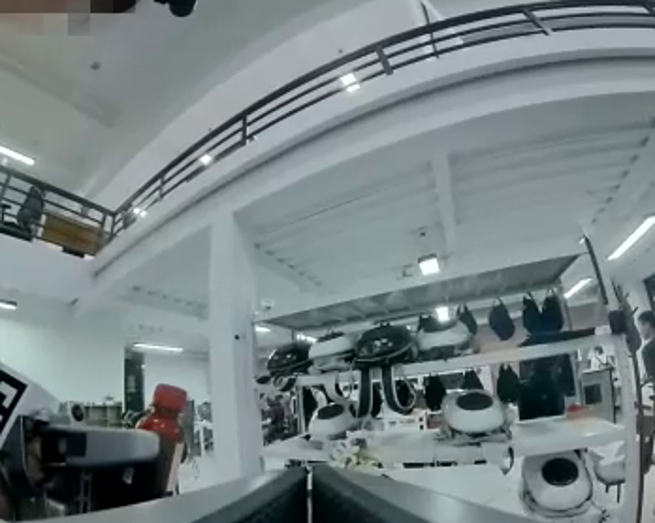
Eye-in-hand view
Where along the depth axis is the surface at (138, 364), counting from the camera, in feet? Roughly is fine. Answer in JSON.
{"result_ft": 15}
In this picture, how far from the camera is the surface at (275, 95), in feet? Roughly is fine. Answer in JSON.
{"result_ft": 8}
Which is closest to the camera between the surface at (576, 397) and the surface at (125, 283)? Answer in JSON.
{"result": "surface at (576, 397)"}
